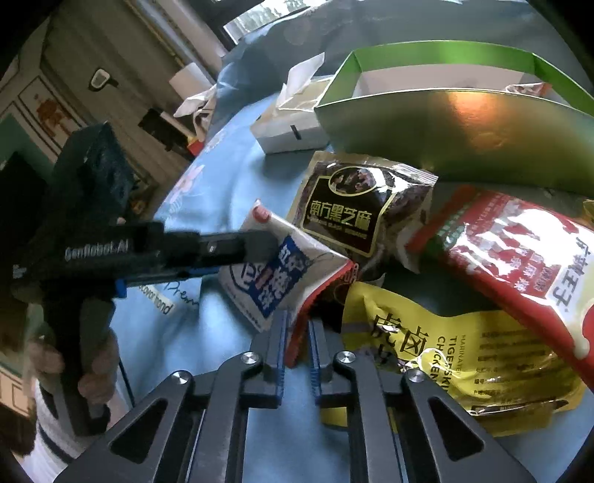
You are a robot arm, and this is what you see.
Along the viewing direction, how far away is pixel (386, 125) in mm? A rough figure will do. Return JSON.
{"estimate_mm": 113}

Depth estimate for pixel (296, 248), please. (in mm) A rough figure will do. Return JSON.
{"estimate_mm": 116}

How far is pixel (418, 246) from where the picture was taken in mm? A rough figure will do. Return JSON.
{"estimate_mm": 93}

